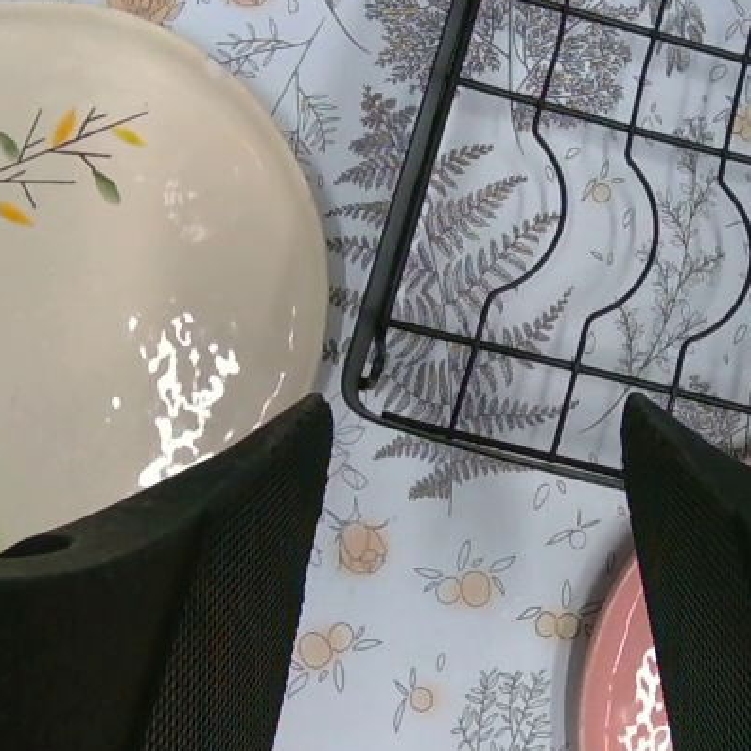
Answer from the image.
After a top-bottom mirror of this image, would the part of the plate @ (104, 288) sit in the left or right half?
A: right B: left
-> B
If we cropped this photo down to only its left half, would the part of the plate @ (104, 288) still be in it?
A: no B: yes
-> B
